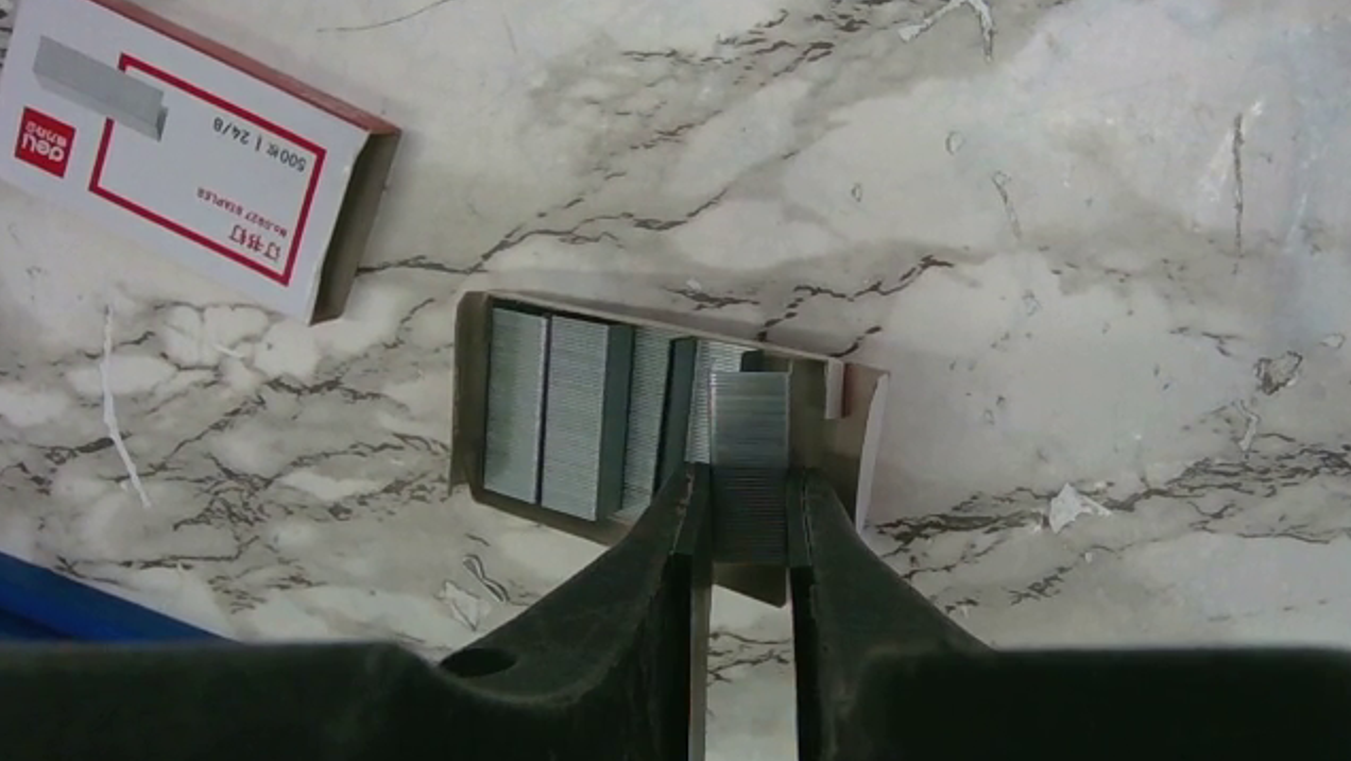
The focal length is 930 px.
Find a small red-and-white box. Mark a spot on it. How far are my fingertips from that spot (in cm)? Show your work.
Where the fingertips would meet: pixel (758, 486), depth ≈ 14.9 cm
Small red-and-white box: pixel (213, 160), depth ≈ 16.5 cm
Ahead = object depth - fingertip depth = 16.5 - 14.9 = 1.6 cm
Right of the fingertips ≈ -9.9 cm
Down from the fingertips ≈ -5.6 cm
Distance = √(ahead² + right² + down²) = √(1.6² + (-9.9)² + (-5.6)²) = 11.5 cm
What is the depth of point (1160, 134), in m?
0.155
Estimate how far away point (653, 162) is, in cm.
16.7
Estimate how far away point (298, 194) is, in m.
0.164
